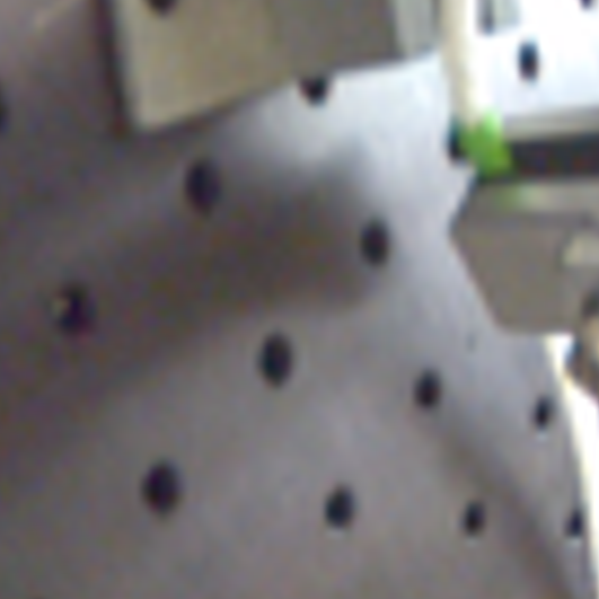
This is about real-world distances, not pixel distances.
Euclidean distance point 224,303 to point 444,374 - 50 millimetres
depth at point 330,436 - 156 millimetres
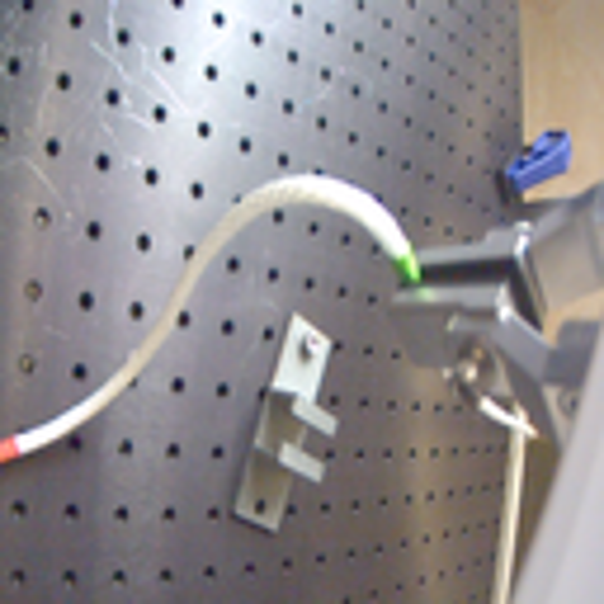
Euclidean distance point 497,77 to point 40,54 - 371 millimetres
depth at point 92,464 - 210 millimetres
